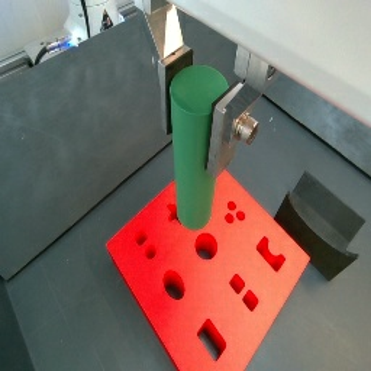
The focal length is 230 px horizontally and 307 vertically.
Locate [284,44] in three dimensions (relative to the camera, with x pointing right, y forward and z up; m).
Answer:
(0.030, 0.066, 0.032)

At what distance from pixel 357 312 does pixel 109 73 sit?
0.538 metres

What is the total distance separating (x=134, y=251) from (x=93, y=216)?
13.1 centimetres

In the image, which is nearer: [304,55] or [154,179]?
[304,55]

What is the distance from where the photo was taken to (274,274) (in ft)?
1.120

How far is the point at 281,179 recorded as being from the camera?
484 millimetres

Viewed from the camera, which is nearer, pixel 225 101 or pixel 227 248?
pixel 225 101

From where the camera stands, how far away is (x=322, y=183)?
48.1 cm

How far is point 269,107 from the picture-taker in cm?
58.7

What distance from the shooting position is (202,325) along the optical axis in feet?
1.008

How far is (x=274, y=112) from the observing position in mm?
579

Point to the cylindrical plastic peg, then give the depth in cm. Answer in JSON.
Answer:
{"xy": [198, 145], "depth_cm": 13.2}

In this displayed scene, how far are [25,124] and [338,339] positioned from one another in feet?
1.842

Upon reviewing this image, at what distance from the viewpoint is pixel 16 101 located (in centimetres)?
36.2

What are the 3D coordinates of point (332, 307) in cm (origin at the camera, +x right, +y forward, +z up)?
(24.9, 36.9, -14.9)

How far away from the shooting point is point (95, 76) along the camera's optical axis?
1.391ft

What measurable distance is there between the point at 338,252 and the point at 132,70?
17.48 inches

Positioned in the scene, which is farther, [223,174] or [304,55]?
[223,174]
